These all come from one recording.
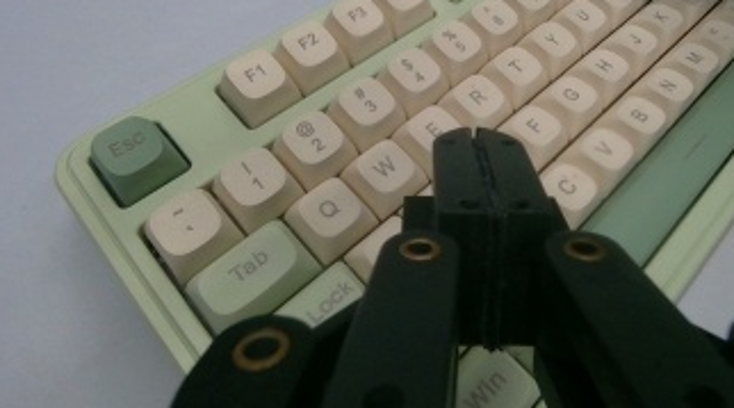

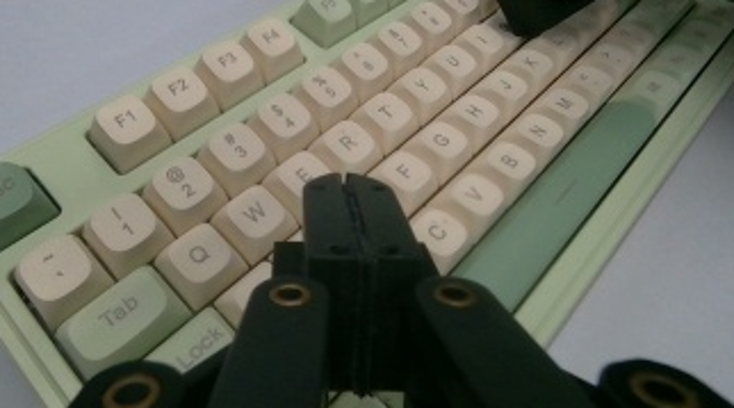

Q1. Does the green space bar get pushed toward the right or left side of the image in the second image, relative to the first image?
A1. left

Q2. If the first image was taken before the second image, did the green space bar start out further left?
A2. no

